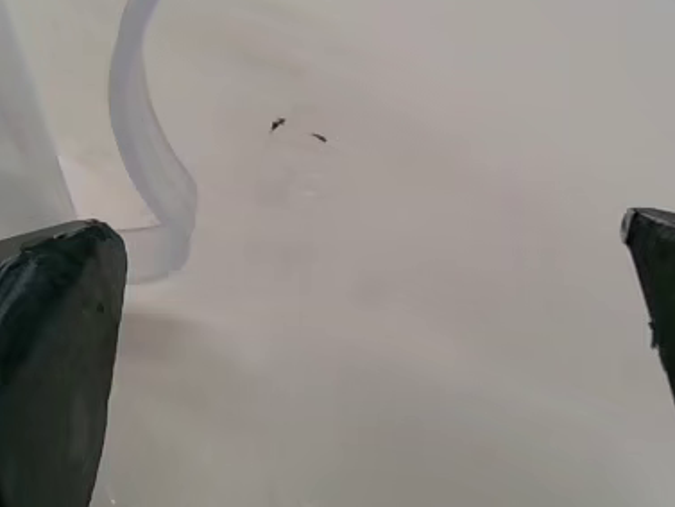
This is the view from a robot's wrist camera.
### quick q: the spot at (45, 377) under 170 millimetres from the cam? (Y/N)
Y.

### If I drew a straight line from the spot at (45, 377) to the spot at (81, 386), how long would it be?
10 millimetres.

### whether the spot at (273, 409) is farther from the viewer than the spot at (81, 386)
(Y/N)
Y.

### From this vantage point, how far off is the spot at (242, 366)?
146 millimetres.

